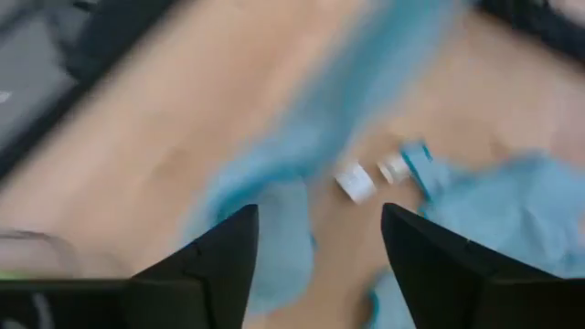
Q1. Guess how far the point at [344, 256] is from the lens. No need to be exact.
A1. Approx. 33cm

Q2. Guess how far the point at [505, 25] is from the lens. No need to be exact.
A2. Approx. 47cm

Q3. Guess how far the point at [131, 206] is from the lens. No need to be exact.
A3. Approx. 31cm

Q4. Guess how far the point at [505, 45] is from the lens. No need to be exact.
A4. Approx. 46cm

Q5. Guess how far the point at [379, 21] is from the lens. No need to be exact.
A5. Approx. 44cm

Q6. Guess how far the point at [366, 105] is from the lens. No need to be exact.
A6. Approx. 39cm

